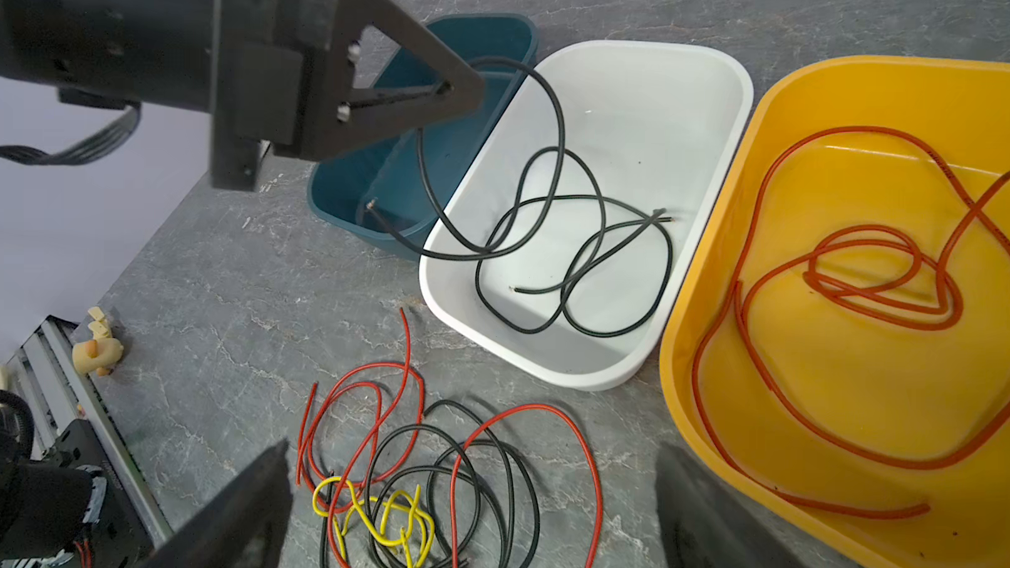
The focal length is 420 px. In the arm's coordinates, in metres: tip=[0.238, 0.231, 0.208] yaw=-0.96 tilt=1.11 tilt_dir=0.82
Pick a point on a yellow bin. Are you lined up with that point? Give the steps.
Yellow bin: at (900, 394)
Where the gripper would land if it went straight down: (595, 512)
Offset right in the picture ~ 0.163 m
Offset up in the picture ~ 0.045 m
Picture right, in the arm's axes = (cos(yaw), sin(yaw)) = (cos(-0.96), sin(-0.96)) = (0.574, -0.819)
Picture up, in the arm's axes = (-sin(yaw), cos(yaw)) = (0.819, 0.574)
Move = offset right * picture right + offset up * picture up = 0.163 * (0.574, -0.819) + 0.045 * (0.819, 0.574) = (0.130, -0.108) m
Goal = tip + move = (0.238, 0.231) + (0.130, -0.108) = (0.368, 0.123) m
Distance to move = sqrt(0.130**2 + (-0.108)**2) = 0.169 m
Lined up (within 0.02 m)? 0.169 >= 0.02, so no
